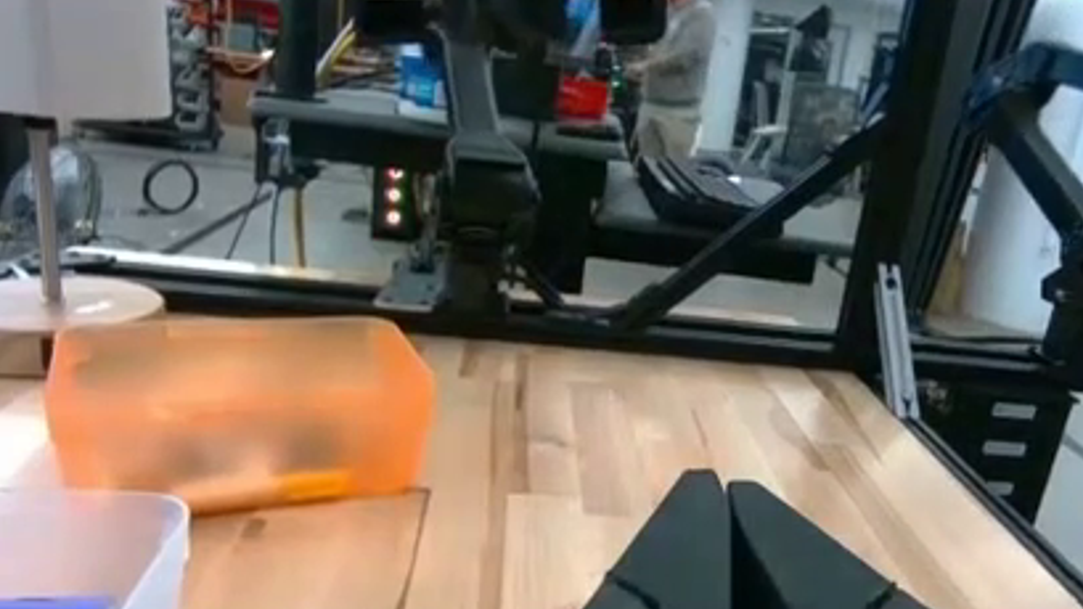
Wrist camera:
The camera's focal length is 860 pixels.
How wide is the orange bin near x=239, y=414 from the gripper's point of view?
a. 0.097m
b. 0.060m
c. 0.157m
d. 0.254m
a
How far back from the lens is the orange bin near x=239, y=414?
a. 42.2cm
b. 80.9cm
a
